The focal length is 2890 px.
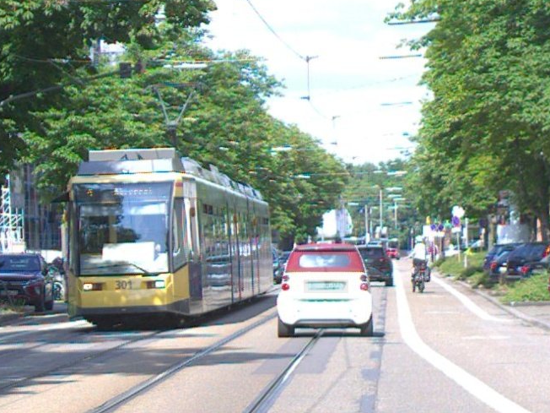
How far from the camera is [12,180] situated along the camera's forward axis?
75480 mm

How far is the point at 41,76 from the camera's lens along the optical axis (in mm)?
74233

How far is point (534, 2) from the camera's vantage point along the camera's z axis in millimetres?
75999

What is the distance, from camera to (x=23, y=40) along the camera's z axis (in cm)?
7264

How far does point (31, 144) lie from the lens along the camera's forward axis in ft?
250
